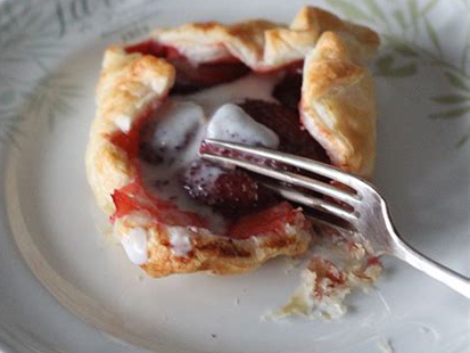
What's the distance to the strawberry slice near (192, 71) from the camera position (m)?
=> Around 0.518 m.
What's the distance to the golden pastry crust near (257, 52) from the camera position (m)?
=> Around 0.515 m.
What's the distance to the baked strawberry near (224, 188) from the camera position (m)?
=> Around 0.477 m.
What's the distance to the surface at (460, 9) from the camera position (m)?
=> Around 0.552 m.
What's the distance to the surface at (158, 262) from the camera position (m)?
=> Around 0.459 m.
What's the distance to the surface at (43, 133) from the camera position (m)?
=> Around 0.526 m.
